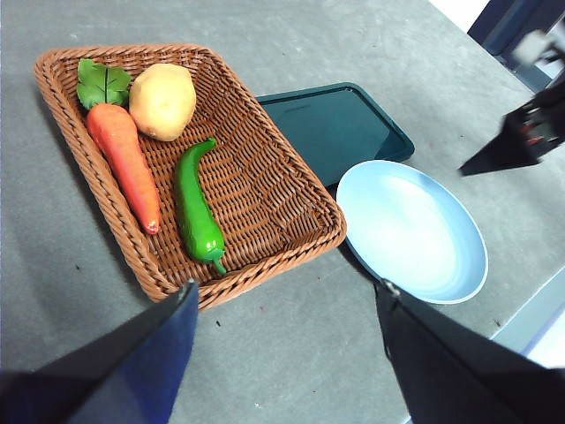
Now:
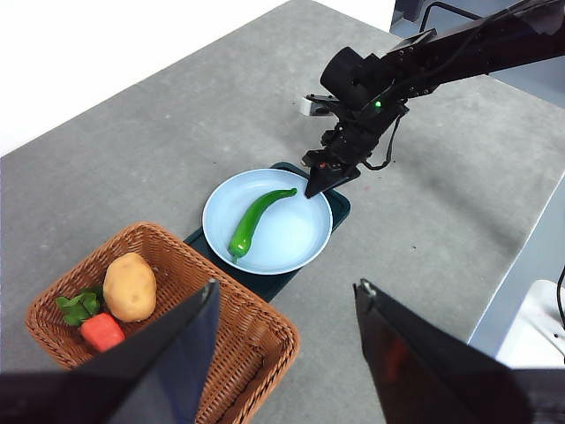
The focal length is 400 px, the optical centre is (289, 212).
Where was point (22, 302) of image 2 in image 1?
[25, 69]
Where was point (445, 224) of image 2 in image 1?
[499, 211]
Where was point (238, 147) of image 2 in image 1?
[311, 53]
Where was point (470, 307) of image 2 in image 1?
[513, 292]
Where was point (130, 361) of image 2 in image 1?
on the gripper
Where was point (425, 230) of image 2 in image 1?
[479, 207]
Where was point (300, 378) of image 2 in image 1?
[323, 280]
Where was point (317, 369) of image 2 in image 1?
[343, 279]
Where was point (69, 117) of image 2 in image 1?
out of view
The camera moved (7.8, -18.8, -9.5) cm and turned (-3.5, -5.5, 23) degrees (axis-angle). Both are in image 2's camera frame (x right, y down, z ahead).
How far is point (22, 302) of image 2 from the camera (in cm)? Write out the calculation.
Same point in image 1: (25, 69)
Lens distortion: small
With the camera's turn undone = (25, 69) rotated by (3.5, 5.5, -23) degrees = (36, 154)
Disparity in y = 154 - 302 = -148 px
Pixels from centre = 154 - 212 = -58 px
Depth = (focal length · move down - pixels from centre · move ahead) / disparity = (400 · (-18.8) - (-58) · (-9.5)) / (-148) = (-7520 - 551) / (-148) = -8071 / (-148) = 54.5 cm
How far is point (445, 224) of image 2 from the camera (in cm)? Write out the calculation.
Same point in image 1: (499, 211)
Lens distortion: small
With the camera's turn undone = (499, 211) rotated by (3.5, 5.5, -23) degrees = (528, 91)
Disparity in y = 91 - 224 = -133 px
Pixels from centre = 91 - 212 = -121 px
Depth = (focal length · move down - pixels from centre · move ahead) / disparity = (400 · (-18.8) - (-121) · (-9.5)) / (-133) = (-7520 - 1149.5) / (-133) = -8669.5 / (-133) = 65.2 cm
